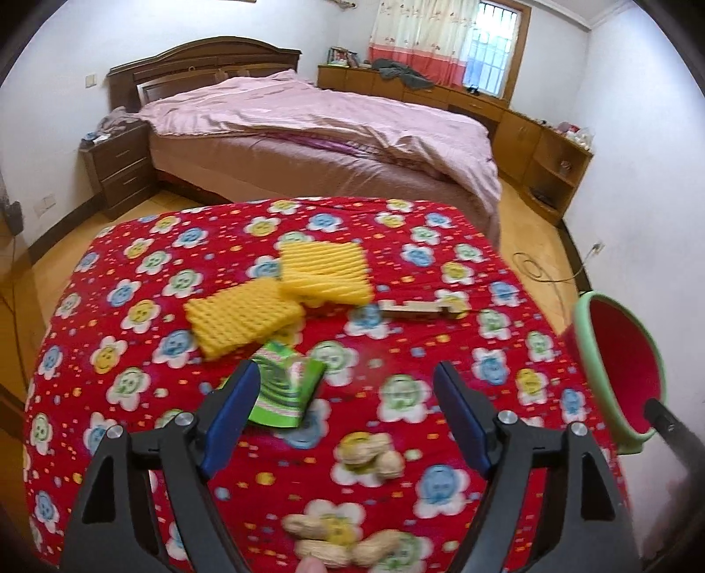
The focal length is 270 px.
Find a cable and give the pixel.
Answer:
(561,281)

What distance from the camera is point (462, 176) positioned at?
27.11 inches

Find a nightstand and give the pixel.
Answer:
(119, 168)

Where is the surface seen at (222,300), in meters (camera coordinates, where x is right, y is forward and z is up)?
(-0.100, 0.197, -0.007)

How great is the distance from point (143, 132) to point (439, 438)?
6.157ft

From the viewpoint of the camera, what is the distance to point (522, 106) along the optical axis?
2.130 meters

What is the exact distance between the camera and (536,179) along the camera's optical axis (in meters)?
2.019

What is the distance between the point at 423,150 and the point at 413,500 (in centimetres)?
83.2

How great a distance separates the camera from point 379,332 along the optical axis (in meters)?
0.215

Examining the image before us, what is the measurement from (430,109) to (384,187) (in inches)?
63.29

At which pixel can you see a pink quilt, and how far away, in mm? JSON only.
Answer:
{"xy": [331, 124], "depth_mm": 853}

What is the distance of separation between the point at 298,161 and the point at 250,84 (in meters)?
1.523

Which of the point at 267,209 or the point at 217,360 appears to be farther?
the point at 267,209

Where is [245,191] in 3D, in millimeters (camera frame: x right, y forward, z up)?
(-449, 1051, 431)

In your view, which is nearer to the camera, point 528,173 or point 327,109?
point 327,109

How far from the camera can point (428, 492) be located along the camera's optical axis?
0.131m

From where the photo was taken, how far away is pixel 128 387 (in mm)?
143

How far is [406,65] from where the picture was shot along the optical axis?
7.618 ft

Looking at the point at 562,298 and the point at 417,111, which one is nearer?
the point at 562,298

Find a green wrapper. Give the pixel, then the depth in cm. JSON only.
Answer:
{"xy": [287, 388], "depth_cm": 16.4}

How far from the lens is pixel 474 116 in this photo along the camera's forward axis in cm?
225.9

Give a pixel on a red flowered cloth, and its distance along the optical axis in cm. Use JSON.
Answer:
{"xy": [176, 247], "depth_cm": 25.7}
